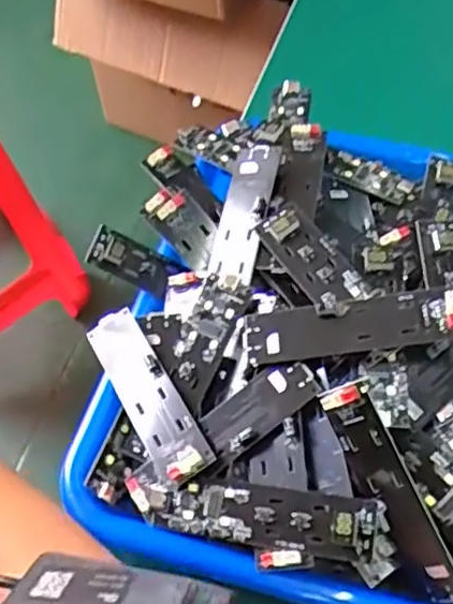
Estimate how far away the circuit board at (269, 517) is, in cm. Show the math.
Edges: (130, 498), (381, 531)
Physical size ≈ 10.0 cm
Apparent size = √((381 − 130)² + (531 − 498)²) = 253 px
Focal length ≈ 680 px
Depth = focal length × physical size / apparent size = 680 × 10.0 / 253 = 26.9 cm
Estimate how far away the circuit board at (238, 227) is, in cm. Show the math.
Edges: (260, 144), (225, 286)
Physical size ≈ 7.0 cm
Apparent size = √((260 − 225)² + (286 − 144)²) = 146 px
Depth = focal length × physical size / apparent size = 680 × 7.0 / 146 = 32.6 cm
